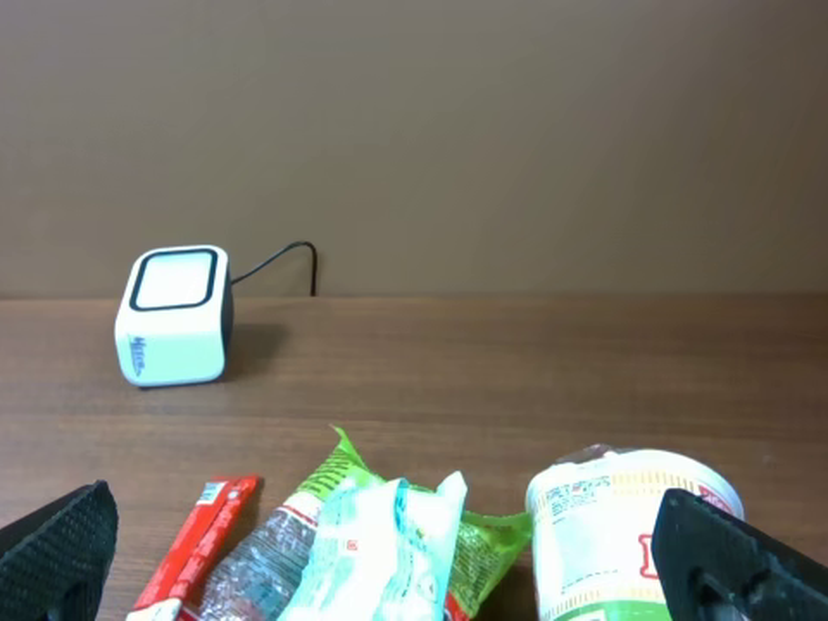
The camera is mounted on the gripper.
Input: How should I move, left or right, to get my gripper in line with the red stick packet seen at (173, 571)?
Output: I'm going with left.
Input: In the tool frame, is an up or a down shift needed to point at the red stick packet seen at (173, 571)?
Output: It's down in the gripper's frame.
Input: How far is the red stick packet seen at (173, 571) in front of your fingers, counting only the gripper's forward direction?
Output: About 4.9 in, forward only.
